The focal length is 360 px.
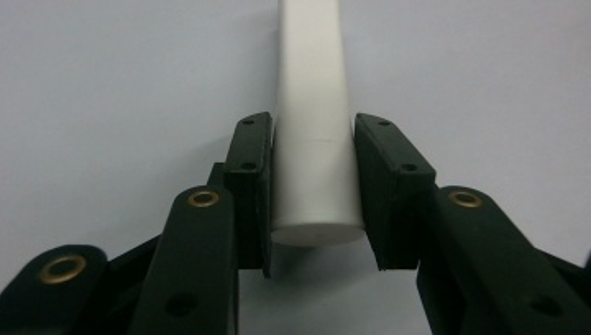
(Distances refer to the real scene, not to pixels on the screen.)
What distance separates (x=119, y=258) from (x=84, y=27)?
109mm

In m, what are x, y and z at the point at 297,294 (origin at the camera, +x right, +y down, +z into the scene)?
(0.001, 0.036, 0.102)

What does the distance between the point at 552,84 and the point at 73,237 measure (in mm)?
181

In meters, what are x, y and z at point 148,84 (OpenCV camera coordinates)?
(-0.053, -0.030, 0.126)

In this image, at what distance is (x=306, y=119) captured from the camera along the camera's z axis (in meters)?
0.090

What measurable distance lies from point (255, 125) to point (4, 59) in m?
0.104

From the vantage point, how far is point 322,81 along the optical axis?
95 millimetres

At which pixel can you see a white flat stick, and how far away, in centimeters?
[312, 120], 9.0 centimeters

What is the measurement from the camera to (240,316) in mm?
98

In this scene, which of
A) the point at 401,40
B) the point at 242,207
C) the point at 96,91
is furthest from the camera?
the point at 401,40

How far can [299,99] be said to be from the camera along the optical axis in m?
0.092

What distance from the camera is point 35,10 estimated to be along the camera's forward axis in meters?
0.135

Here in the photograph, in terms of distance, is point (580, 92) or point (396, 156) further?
point (580, 92)

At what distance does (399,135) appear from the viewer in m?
0.087

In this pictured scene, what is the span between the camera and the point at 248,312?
99 millimetres

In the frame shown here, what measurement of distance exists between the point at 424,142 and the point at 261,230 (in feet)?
0.248

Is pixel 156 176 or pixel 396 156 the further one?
pixel 156 176

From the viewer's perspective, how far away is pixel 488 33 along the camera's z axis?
152mm
